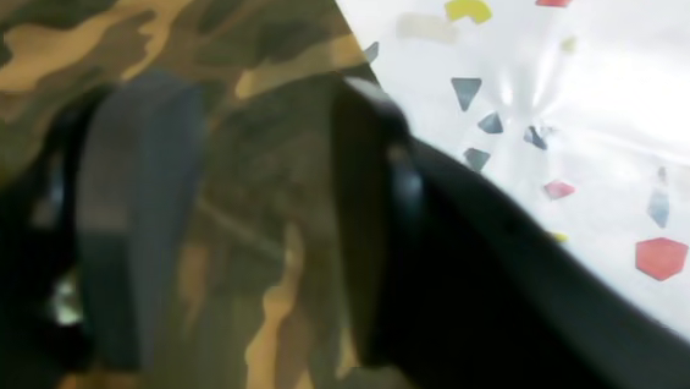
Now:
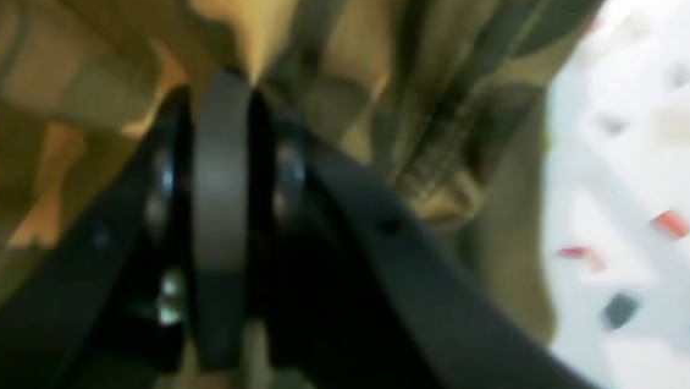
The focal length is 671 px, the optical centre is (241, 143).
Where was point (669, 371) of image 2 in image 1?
out of view
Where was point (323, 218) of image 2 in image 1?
on the gripper
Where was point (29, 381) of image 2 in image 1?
on the gripper
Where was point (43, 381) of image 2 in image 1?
on the gripper
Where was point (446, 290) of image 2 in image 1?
on the gripper
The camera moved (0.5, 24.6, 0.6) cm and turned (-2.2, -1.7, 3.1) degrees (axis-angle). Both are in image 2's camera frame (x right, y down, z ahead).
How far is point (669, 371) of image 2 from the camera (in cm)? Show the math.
In image 1: out of view, so can't triangulate
Depth ≈ 16.5 cm
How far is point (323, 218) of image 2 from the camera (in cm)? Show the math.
In image 1: it moves with the camera, so can't triangulate
Depth ≈ 8.7 cm
